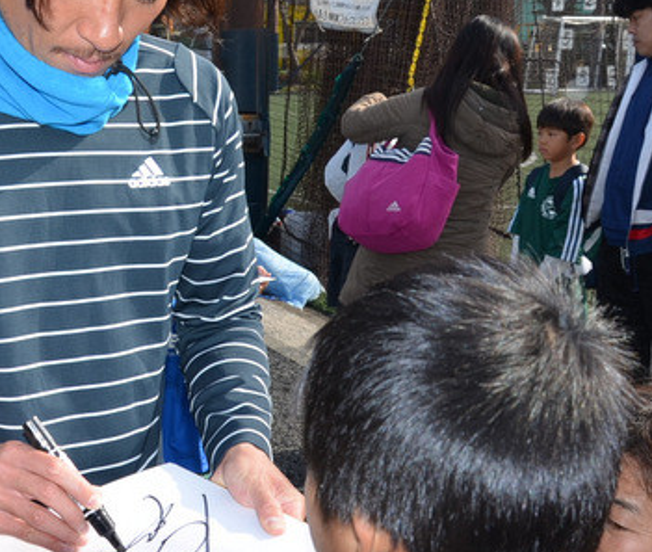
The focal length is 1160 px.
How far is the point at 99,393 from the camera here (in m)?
1.42

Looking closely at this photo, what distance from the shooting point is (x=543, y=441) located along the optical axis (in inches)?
40.5

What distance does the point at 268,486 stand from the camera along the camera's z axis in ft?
4.75

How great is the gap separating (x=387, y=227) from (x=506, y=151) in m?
0.54

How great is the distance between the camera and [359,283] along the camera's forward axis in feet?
14.9

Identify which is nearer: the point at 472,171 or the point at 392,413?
the point at 392,413

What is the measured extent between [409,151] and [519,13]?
476 centimetres

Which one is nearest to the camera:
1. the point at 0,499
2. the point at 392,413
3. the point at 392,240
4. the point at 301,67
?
the point at 392,413

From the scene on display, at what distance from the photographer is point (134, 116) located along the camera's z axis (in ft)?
4.80

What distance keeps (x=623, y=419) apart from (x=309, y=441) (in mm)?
291

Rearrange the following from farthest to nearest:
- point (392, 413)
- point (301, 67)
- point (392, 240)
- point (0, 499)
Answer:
point (301, 67) > point (392, 240) > point (0, 499) > point (392, 413)

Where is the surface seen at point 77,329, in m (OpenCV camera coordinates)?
(-0.30, 0.07, 1.39)

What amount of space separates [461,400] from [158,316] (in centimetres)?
59

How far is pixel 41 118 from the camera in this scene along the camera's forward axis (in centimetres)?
136

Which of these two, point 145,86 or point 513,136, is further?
point 513,136

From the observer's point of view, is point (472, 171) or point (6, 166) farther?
point (472, 171)

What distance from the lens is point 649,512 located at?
1.90 metres

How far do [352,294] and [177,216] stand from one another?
323 cm

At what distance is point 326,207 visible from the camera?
8.15m

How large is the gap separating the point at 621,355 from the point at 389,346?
270mm

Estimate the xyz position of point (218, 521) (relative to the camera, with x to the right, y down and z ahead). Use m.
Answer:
(-0.14, 0.31, 1.46)

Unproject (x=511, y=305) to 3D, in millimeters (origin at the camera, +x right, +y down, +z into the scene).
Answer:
(168, 27, 1070)

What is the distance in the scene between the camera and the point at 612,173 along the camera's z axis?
4573mm
